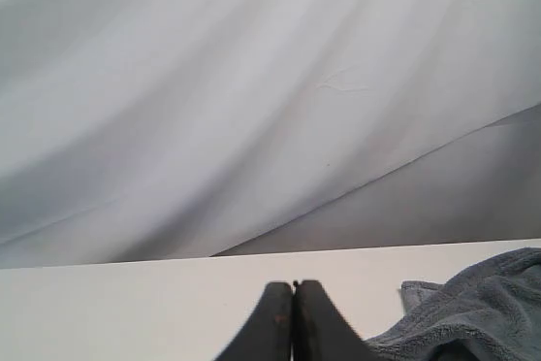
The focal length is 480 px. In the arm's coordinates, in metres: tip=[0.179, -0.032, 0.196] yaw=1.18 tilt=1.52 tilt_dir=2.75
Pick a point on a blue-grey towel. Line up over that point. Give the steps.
Blue-grey towel: pixel (509, 330)
Spot straight below the gripper: below the picture
Gap right in the picture ≈ 0.169 m
Gap up in the picture ≈ 0.208 m
Picture right, in the arm's axes = (cos(yaw), sin(yaw)) = (cos(1.18), sin(1.18)) = (0.381, 0.925)
Picture up, in the arm's axes = (-sin(yaw), cos(yaw)) = (-0.925, 0.381)
Move = gap right · picture right + gap up · picture up = 0.169 · (0.381, 0.925) + 0.208 · (-0.925, 0.381) = (-0.128, 0.236) m
Goal = tip + move = (0.179, -0.032) + (-0.128, 0.236) = (0.051, 0.204) m
Length of the move = √((-0.128)² + 0.236²) = 0.268 m
Already lined up (within 0.02 m)? 0.268 ≥ 0.02, so no
